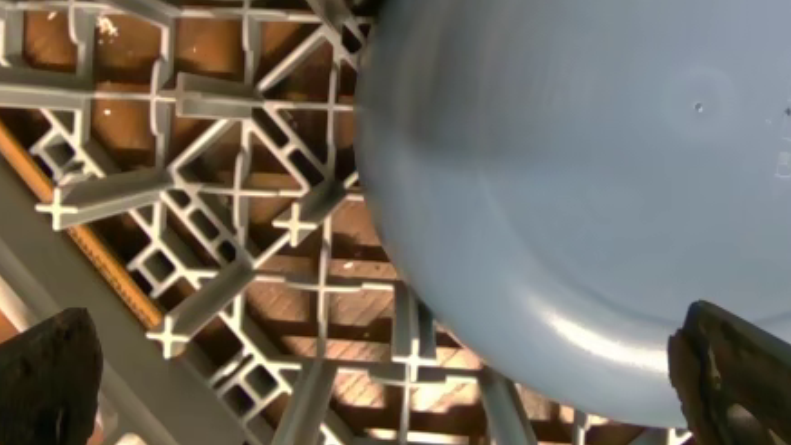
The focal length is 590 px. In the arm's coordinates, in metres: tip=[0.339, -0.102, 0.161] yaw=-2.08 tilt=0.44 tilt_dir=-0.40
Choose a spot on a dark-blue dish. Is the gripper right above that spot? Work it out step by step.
Dark-blue dish: pixel (672, 129)
Going straight down, the gripper lands at: (392, 257)
Error right in the image ≈ 0.075 m
Error up in the image ≈ 0.040 m
Image right, in the arm's axes = (cos(yaw), sin(yaw)) = (cos(-2.08), sin(-2.08)) = (-0.487, -0.873)
Image up, in the arm's axes = (-sin(yaw), cos(yaw)) = (0.873, -0.487)
Move = error right · image right + error up · image up = 0.075 · (-0.487, -0.873) + 0.040 · (0.873, -0.487) = (-0.002, -0.085) m
New position = tip + move = (0.339, -0.102) + (-0.002, -0.085) = (0.337, -0.187) m
Length of the move = √((-0.002)² + (-0.085)²) = 0.085 m
Lined up (within 0.02 m)? 0.085 ≥ 0.02, so no
